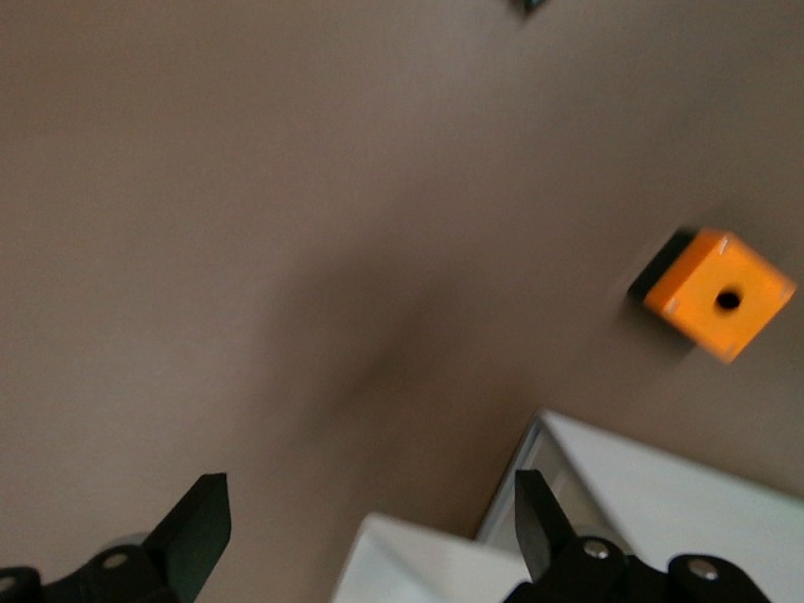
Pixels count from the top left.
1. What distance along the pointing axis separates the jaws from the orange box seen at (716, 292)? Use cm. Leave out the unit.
22.0
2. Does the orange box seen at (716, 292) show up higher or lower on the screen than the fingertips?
higher
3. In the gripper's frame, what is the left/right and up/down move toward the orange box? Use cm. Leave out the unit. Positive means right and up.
[25.8, 4.3]
